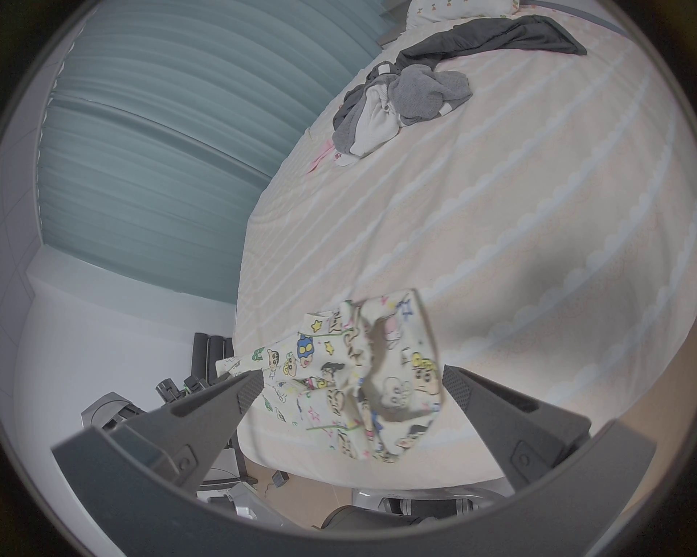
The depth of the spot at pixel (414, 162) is 270 mm.
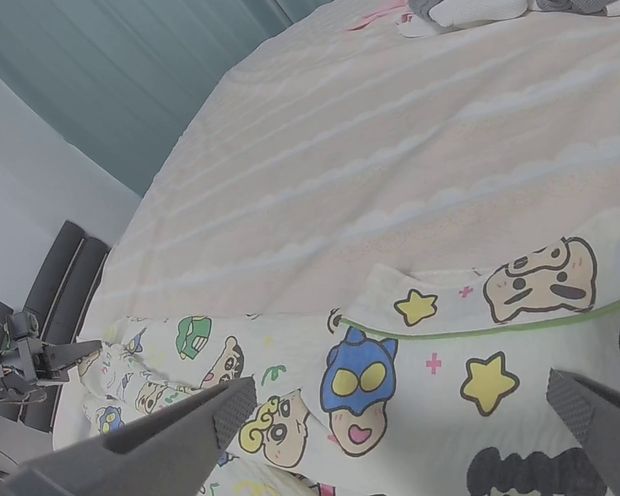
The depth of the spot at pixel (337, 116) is 344 mm.
